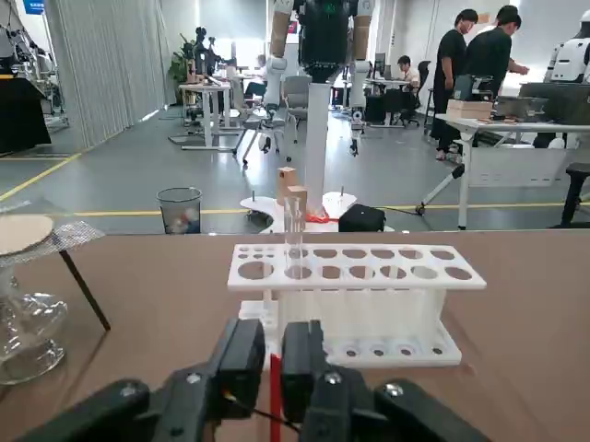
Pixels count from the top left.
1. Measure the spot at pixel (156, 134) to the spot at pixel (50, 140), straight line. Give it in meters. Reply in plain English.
The 3D distance between the spot at pixel (156, 134) and the spot at pixel (50, 140) comes to 1.3 meters.
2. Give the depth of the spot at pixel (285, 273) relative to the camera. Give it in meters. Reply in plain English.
The distance between the lens and the spot at pixel (285, 273) is 0.3 meters.
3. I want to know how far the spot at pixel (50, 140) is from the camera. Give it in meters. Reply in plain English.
The camera is separated from the spot at pixel (50, 140) by 4.4 meters.
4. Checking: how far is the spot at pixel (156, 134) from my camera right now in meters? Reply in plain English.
The estimated depth of the spot at pixel (156, 134) from the camera is 5.1 meters.
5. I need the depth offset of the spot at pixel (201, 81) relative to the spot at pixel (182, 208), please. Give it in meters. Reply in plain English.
The depth of the spot at pixel (201, 81) exceeds that of the spot at pixel (182, 208) by 2.4 meters.
